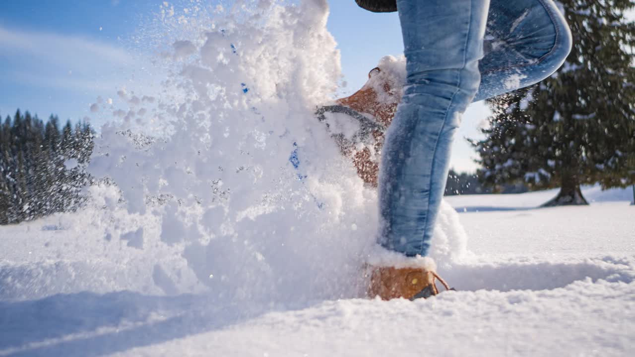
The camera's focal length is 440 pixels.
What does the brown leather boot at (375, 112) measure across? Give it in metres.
Just about 0.112 metres.

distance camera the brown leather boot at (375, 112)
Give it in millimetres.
It's 863 millimetres away.

